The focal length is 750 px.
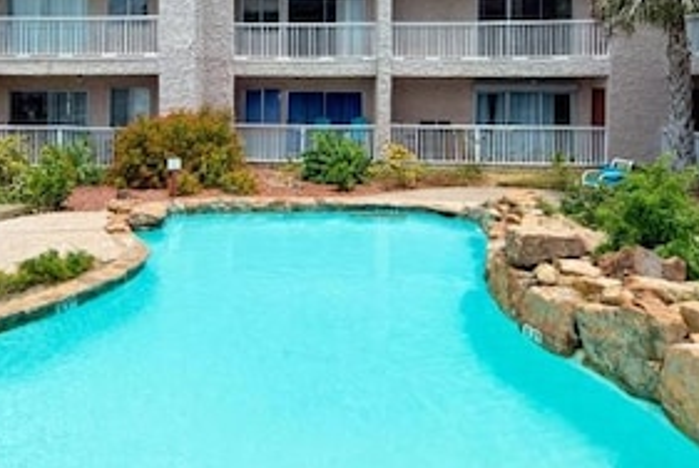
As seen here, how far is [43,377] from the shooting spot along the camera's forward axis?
7.64 metres

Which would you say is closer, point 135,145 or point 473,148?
point 135,145

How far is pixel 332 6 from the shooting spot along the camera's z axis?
22.3 m

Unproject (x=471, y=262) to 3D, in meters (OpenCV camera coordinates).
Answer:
(1.95, 0.39, 13.10)

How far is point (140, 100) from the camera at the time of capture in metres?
21.3

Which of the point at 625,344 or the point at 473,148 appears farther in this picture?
the point at 473,148

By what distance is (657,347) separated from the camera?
751 centimetres

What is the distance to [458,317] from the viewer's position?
10278 mm

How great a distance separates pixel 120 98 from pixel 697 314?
700 inches

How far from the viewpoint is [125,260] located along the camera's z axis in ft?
36.8

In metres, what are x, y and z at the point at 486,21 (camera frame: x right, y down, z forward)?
(3.92, -6.30, 21.95)

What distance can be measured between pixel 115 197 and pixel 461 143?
9809 millimetres

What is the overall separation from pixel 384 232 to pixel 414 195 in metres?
2.99

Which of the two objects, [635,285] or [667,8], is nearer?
[635,285]

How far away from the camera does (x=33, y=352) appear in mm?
8207

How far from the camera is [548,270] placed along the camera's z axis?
9.82m

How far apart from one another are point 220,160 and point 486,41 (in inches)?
343

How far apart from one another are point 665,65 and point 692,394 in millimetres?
16446

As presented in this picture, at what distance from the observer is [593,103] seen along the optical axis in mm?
22149

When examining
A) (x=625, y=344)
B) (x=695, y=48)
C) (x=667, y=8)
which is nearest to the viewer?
(x=625, y=344)

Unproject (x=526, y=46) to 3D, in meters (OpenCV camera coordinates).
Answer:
(4.85, -5.36, 21.30)

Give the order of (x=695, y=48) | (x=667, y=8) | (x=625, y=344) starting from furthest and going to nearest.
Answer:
(x=695, y=48)
(x=667, y=8)
(x=625, y=344)

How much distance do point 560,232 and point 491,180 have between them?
1009 cm
